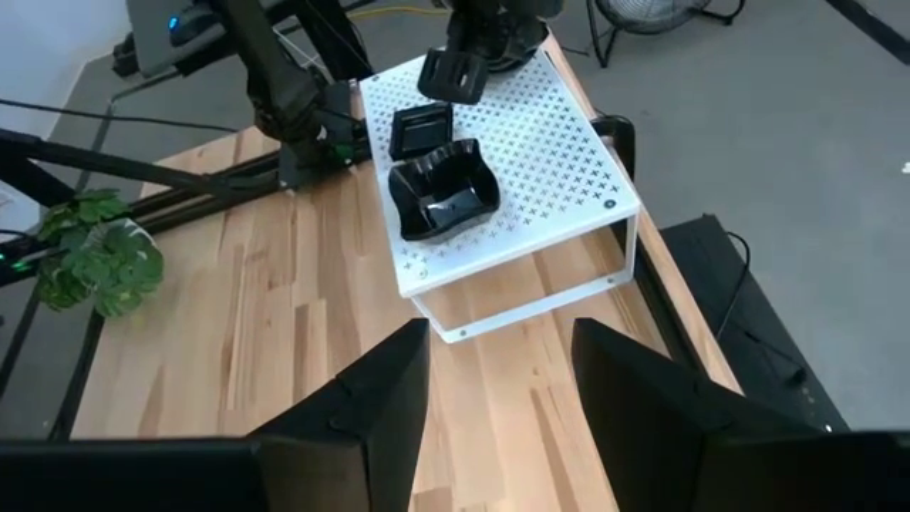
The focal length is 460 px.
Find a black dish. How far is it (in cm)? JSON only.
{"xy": [444, 187], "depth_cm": 43.7}
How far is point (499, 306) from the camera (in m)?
0.522
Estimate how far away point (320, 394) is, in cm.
6.9
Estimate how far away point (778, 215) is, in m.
1.379
